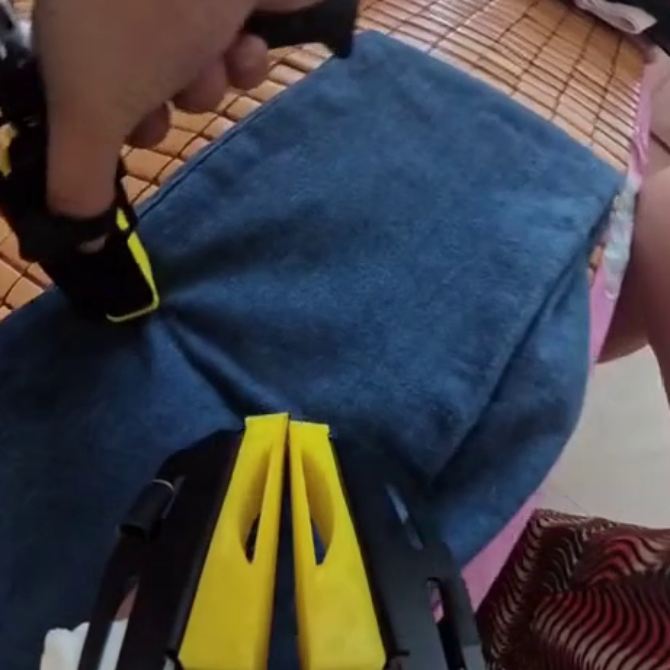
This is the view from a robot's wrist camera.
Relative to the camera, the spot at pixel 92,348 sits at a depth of 19.2 cm.
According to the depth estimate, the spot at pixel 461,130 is 26.9 cm from the camera.
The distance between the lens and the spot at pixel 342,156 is 25.2 cm.
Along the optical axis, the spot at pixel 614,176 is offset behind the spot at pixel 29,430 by 7.3 cm.
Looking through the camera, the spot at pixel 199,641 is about 5.2 cm away.
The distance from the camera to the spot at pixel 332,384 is 19.8 cm.
